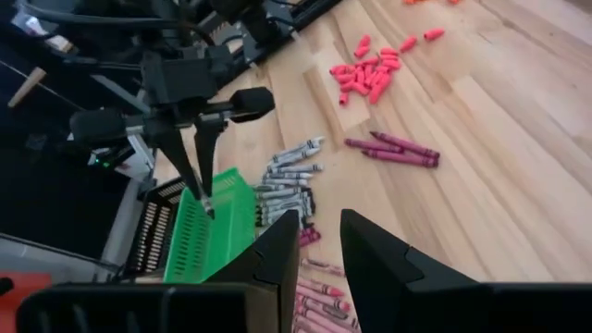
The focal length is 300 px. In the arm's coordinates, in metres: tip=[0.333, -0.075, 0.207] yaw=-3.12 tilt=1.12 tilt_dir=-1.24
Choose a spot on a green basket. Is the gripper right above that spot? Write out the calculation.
Green basket: at (208, 243)
Where the gripper would land: (440, 322)
Error right in the picture ≈ -0.287 m
Error up in the picture ≈ 0.136 m
Picture right, in the arm's axes = (cos(yaw), sin(yaw)) = (cos(-3.12), sin(-3.12)) = (-1.000, -0.022)
Picture up, in the arm's axes = (-sin(yaw), cos(yaw)) = (0.022, -1.000)
Move = error right × picture right + error up × picture up = -0.287 × (-1.000, -0.022) + 0.136 × (0.022, -1.000) = (0.290, -0.130) m
Goal = tip + move = (0.333, -0.075) + (0.290, -0.130) = (0.623, -0.205) m
Distance to move = √(0.290² + (-0.130)²) = 0.318 m
Lined up (within 0.02 m)? 0.318 ≥ 0.02, so no
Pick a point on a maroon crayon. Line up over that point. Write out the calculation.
Maroon crayon: at (389, 139)
Where the gripper would land: (440, 322)
Error right in the picture ≈ 0.002 m
Error up in the picture ≈ 0.196 m
Picture right, in the arm's axes = (cos(yaw), sin(yaw)) = (cos(-3.12), sin(-3.12)) = (-1.000, -0.022)
Picture up, in the arm's axes = (-sin(yaw), cos(yaw)) = (0.022, -1.000)
Move = error right × picture right + error up × picture up = 0.002 × (-1.000, -0.022) + 0.196 × (0.022, -1.000) = (0.002, -0.196) m
Goal = tip + move = (0.333, -0.075) + (0.002, -0.196) = (0.335, -0.271) m
Distance to move = √(0.002² + (-0.196)²) = 0.196 m
Lined up before the move (within 0.02 m)? 0.196 ≥ 0.02, so no
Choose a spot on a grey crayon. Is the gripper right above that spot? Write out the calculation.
Grey crayon: at (280, 181)
Where the gripper would land: (440, 322)
Error right in the picture ≈ -0.155 m
Error up in the picture ≈ 0.194 m
Picture right, in the arm's axes = (cos(yaw), sin(yaw)) = (cos(-3.12), sin(-3.12)) = (-1.000, -0.022)
Picture up, in the arm's axes = (-sin(yaw), cos(yaw)) = (0.022, -1.000)
Move = error right × picture right + error up × picture up = -0.155 × (-1.000, -0.022) + 0.194 × (0.022, -1.000) = (0.159, -0.191) m
Goal = tip + move = (0.333, -0.075) + (0.159, -0.191) = (0.492, -0.266) m
Distance to move = √(0.159² + (-0.191)²) = 0.249 m
Lined up (within 0.02 m)? 0.249 ≥ 0.02, so no
